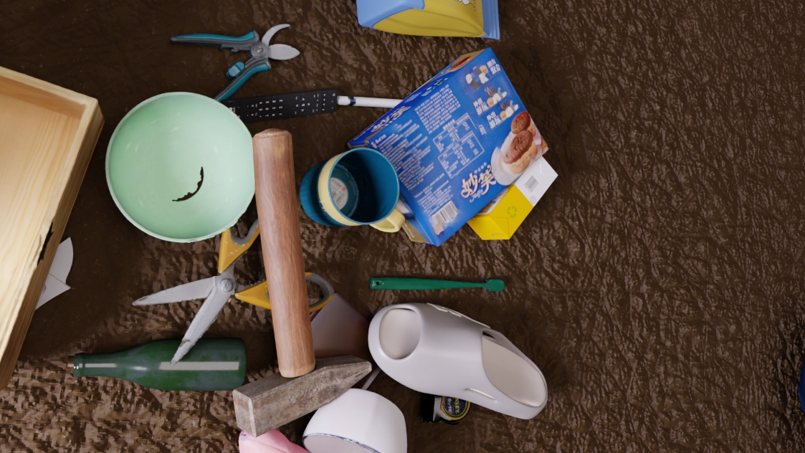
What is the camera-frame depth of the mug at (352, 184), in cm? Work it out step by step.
Edges: (299, 189), (399, 189)
Actual span across the view ≈ 11.3 cm
Span in the image = 399 − 299 = 100 px
Focal length ≈ 660 px
Depth = focal length × actual span / span in the image = 660 × 11.3 / 100 = 74.6 cm
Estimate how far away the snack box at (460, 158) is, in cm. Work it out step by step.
Edges: (406, 229), (537, 127)
Actual span across the view ≈ 20.6 cm
Span in the image = √((537 − 406)² + (229 − 127)²) = 166 px
Depth = focal length × actual span / span in the image = 660 × 20.6 / 166 = 81.9 cm
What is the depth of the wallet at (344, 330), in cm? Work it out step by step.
Edges: (336, 292), (336, 356)
Actual span across the view ≈ 7.5 cm
Span in the image = 356 − 292 = 64 px
Depth = focal length × actual span / span in the image = 660 × 7.5 / 64 = 77.3 cm
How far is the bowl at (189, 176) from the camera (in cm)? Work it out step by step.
Edges: (180, 92), (180, 242)
Actual span across the view ≈ 15.7 cm
Span in the image = 242 − 92 = 150 px
Depth = focal length × actual span / span in the image = 660 × 15.7 / 150 = 69.1 cm
